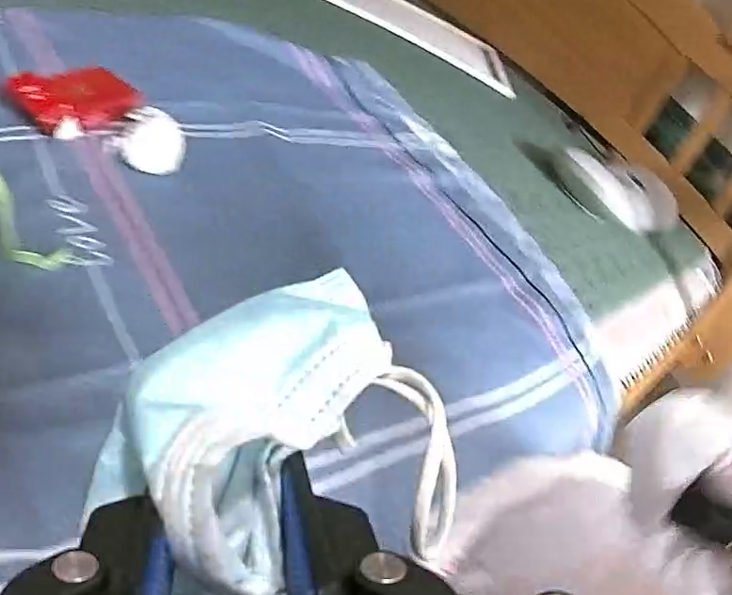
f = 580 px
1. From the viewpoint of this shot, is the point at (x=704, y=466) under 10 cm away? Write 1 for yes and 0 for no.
0
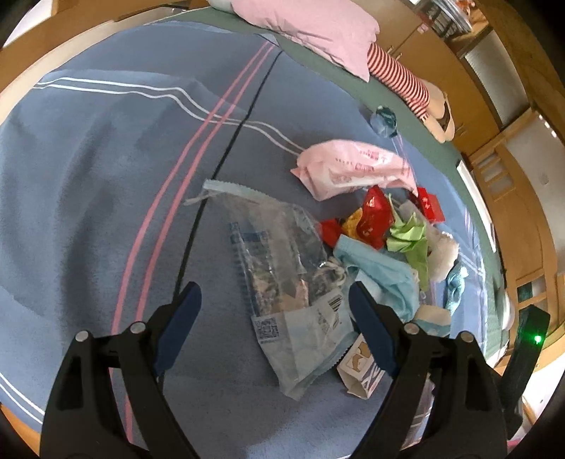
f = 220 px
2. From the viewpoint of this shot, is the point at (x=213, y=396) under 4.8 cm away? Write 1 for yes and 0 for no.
0
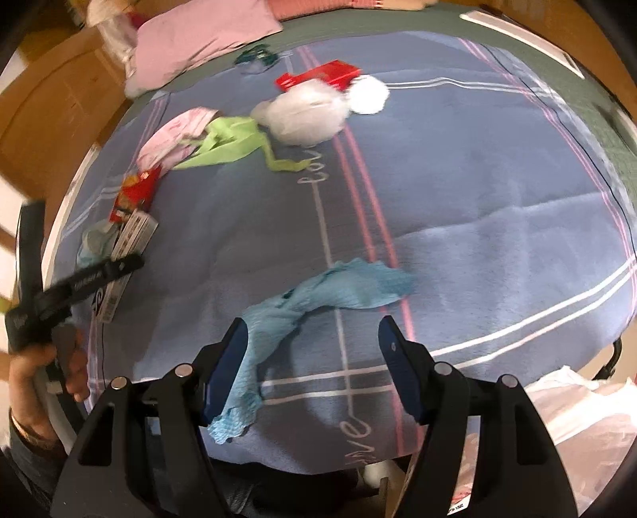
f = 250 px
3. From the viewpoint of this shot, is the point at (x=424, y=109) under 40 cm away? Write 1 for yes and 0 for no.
1
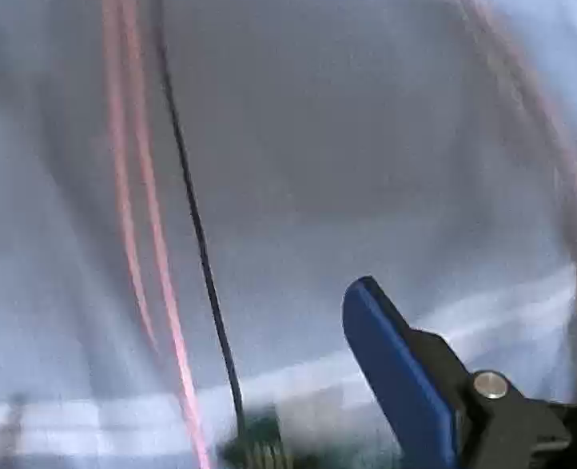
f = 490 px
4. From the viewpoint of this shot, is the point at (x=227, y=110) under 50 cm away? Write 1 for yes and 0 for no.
1
